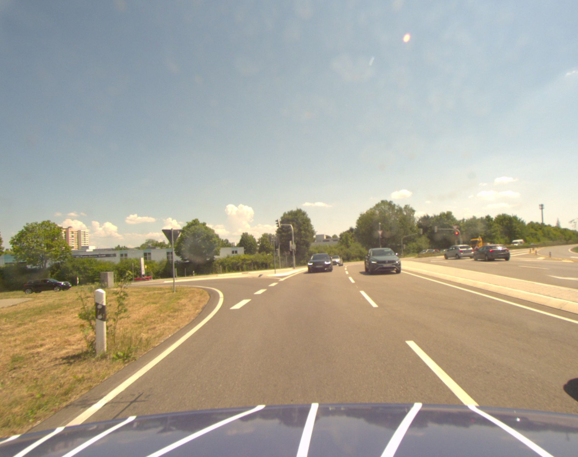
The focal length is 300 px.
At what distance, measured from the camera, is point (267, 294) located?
38.8 feet

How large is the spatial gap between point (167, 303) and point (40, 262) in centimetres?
6191

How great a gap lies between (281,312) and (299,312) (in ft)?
1.64

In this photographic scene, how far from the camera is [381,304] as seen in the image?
8534mm

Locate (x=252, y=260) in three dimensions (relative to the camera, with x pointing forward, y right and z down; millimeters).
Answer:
(66066, -7425, 7047)

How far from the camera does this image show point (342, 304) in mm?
8942

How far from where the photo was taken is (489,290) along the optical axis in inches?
361

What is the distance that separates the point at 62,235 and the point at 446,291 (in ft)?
227

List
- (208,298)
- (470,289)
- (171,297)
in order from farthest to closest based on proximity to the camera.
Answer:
1. (171,297)
2. (208,298)
3. (470,289)

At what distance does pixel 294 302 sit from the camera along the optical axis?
9.53 meters

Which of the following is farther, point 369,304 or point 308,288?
point 308,288

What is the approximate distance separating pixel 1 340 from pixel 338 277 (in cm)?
1502

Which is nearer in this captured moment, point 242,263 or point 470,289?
point 470,289

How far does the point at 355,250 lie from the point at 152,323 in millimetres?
70432

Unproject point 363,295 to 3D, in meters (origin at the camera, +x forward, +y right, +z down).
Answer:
(10.25, 2.64, 2.35)

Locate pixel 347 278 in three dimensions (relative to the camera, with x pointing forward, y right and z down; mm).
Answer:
(17509, 3515, 2942)

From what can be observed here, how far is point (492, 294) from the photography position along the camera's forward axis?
8714 millimetres

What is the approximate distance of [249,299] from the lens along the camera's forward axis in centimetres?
1098

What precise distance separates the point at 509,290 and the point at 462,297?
160cm

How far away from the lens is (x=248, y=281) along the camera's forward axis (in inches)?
769

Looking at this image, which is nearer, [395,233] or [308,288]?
[308,288]

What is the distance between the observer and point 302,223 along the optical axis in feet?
230

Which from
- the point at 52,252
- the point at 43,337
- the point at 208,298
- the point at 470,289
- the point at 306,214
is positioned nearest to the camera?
the point at 43,337
